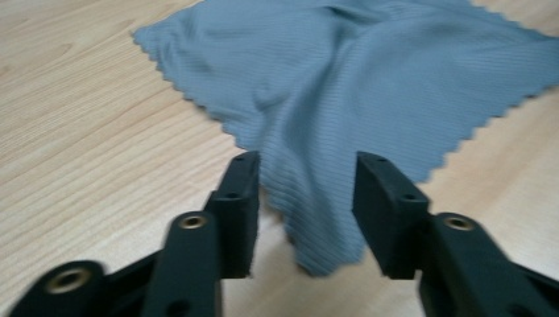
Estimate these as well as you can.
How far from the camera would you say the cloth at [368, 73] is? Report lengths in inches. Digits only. 7.1
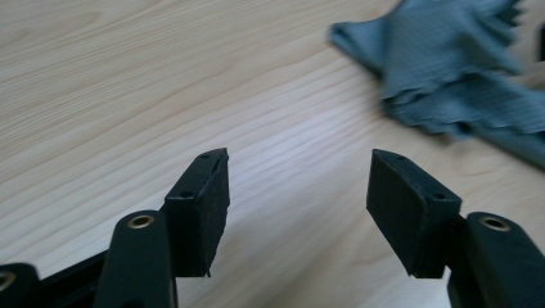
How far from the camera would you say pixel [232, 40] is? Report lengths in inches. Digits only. 7.3
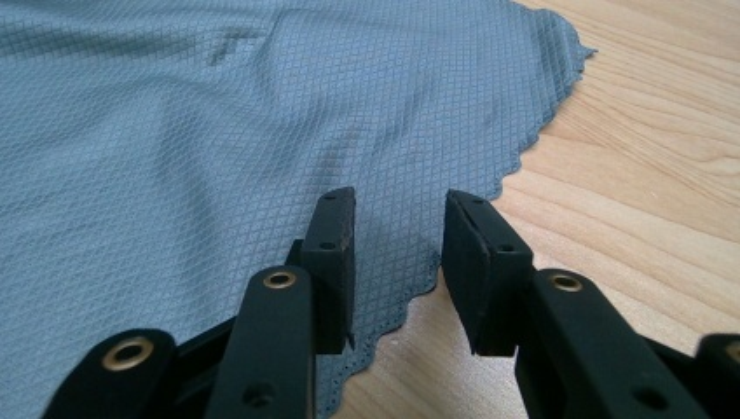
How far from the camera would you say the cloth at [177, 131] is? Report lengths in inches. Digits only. 5.1
